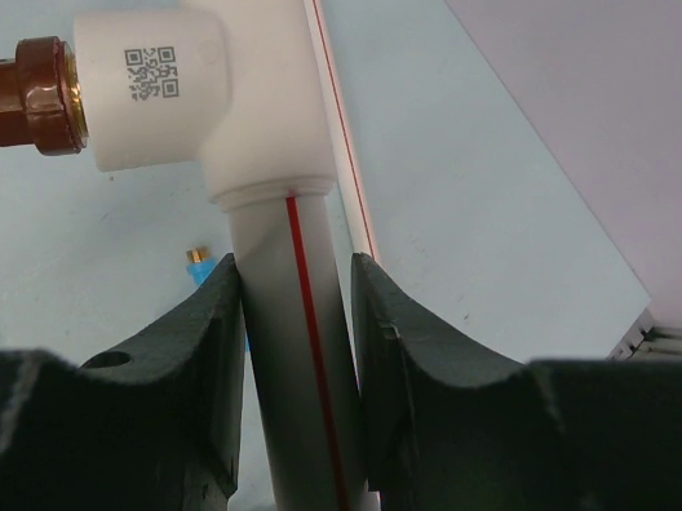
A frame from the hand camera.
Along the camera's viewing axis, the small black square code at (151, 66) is 5 in out.
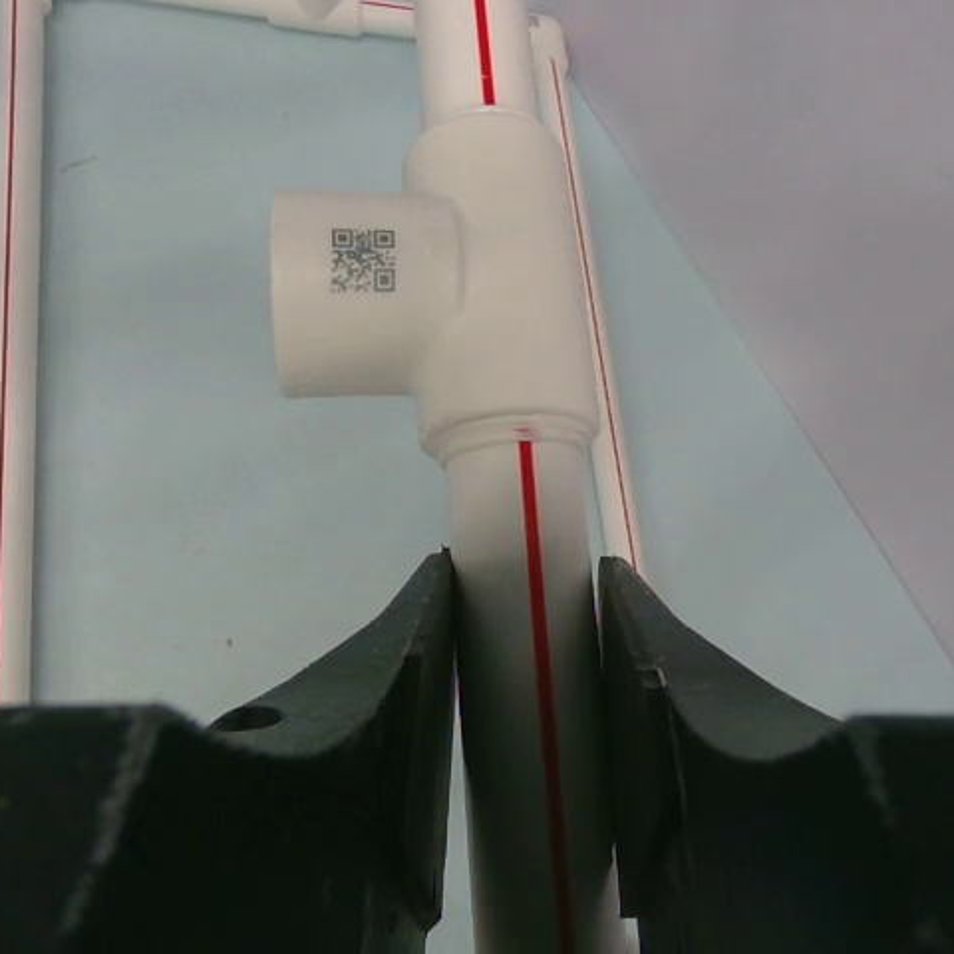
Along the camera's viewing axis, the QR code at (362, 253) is 6 in out.
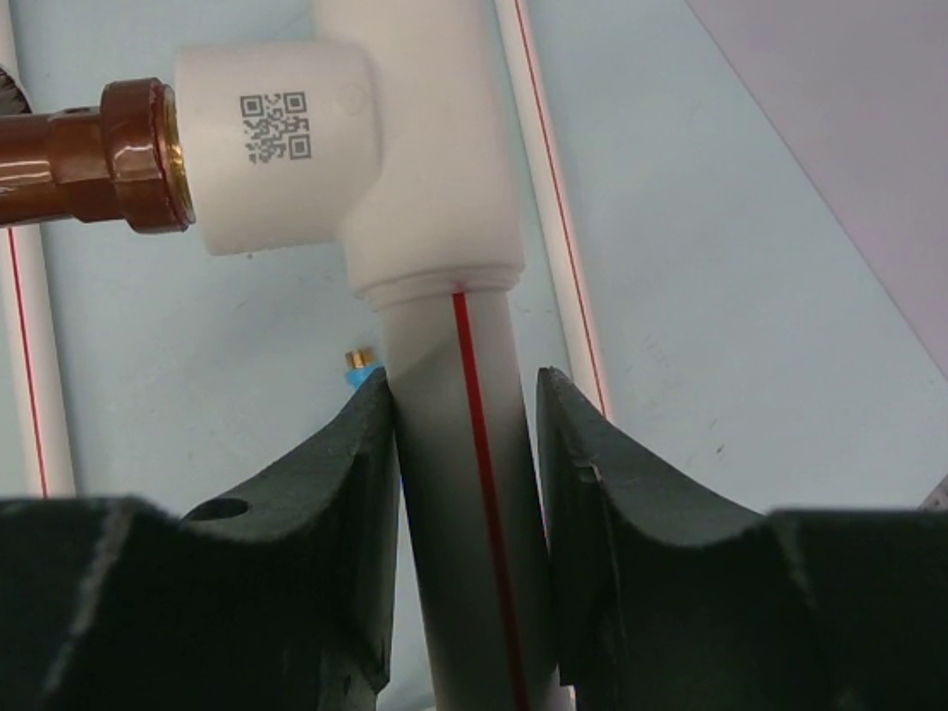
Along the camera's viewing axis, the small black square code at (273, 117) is 5 in out.
